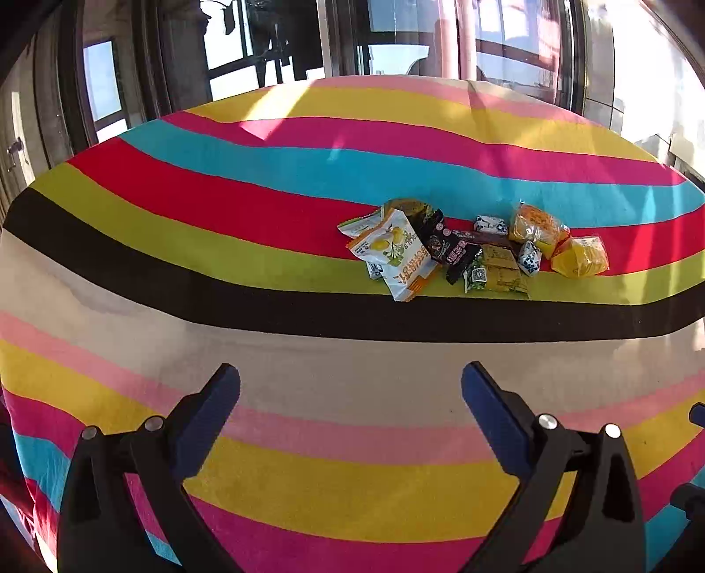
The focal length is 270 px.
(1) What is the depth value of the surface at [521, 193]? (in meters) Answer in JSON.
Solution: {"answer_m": 0.262}
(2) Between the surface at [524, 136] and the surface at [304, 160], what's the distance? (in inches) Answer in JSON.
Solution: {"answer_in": 10.6}
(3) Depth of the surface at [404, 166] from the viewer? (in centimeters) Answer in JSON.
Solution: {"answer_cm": 27.0}
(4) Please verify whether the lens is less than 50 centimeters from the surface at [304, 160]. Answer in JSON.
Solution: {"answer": true}
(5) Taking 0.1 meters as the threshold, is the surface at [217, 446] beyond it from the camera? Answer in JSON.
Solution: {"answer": true}
